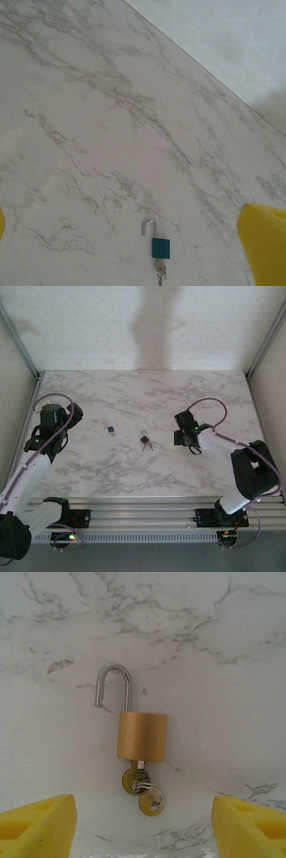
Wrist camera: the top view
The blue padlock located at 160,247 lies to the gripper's right.
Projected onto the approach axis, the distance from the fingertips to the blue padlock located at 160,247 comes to 13 cm.
